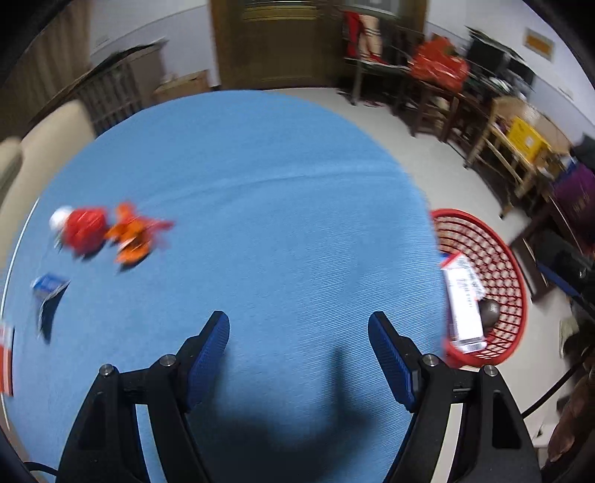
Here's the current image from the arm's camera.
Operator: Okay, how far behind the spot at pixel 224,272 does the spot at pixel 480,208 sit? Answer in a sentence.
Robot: My estimate is 88.9 centimeters.
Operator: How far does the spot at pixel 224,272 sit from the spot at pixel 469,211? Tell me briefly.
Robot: About 142.8 centimeters apart.
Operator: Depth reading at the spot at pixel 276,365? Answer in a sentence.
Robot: The spot at pixel 276,365 sits about 14.9 centimeters away.
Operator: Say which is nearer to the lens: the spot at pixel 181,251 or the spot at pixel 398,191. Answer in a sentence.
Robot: Pretty sure it's the spot at pixel 181,251.
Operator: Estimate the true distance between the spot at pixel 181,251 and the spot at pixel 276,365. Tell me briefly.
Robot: Approximately 13.6 centimeters.
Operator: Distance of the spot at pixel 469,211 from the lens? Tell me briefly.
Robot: Close to 106.0 centimeters.
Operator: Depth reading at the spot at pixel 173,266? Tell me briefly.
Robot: 19.1 centimeters, roughly.
